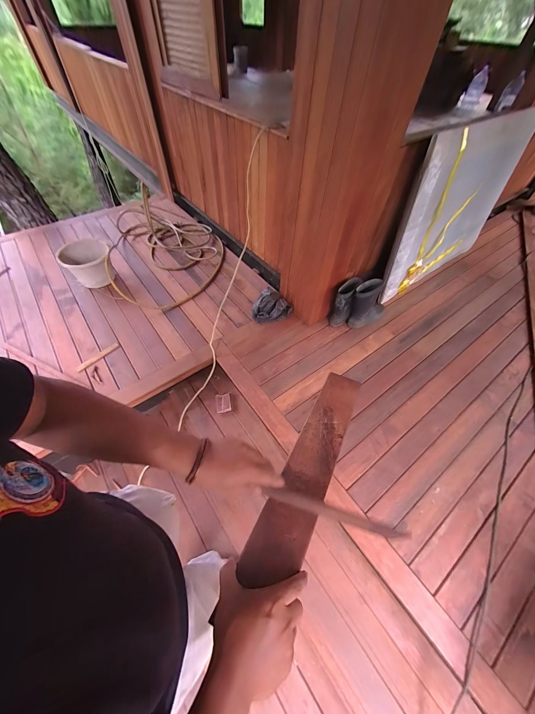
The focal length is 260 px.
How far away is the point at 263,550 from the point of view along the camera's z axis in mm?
410

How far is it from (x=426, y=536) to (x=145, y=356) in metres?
1.381

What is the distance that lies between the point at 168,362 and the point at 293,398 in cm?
63.2

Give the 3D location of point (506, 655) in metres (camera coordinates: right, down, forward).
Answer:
(0.700, 0.875, 0.758)

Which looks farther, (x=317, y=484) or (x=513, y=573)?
(x=513, y=573)

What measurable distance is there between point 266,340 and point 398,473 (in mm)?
830

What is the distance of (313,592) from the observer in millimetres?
908

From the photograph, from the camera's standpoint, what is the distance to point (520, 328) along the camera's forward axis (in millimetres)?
1626

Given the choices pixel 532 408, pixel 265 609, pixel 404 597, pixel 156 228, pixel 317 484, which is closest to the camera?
pixel 265 609

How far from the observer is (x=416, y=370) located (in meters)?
1.321

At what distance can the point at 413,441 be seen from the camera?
1101mm

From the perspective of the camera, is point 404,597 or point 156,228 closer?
point 404,597

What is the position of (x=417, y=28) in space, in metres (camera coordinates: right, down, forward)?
(0.405, -0.884, 0.696)

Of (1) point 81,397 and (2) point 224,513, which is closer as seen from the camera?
(1) point 81,397

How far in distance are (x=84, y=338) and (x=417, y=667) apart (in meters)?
1.856

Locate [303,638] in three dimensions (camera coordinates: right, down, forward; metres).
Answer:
(0.121, 0.955, 0.878)

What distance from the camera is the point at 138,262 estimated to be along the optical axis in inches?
58.97

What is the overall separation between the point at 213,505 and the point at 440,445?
101.9cm

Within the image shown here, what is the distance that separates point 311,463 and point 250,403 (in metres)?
0.693

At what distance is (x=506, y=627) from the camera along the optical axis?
0.787 m

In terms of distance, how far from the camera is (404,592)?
82.6 cm

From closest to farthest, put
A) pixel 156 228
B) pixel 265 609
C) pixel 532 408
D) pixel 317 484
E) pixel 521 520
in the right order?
1. pixel 265 609
2. pixel 317 484
3. pixel 521 520
4. pixel 532 408
5. pixel 156 228

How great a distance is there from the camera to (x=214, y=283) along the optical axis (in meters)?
1.601
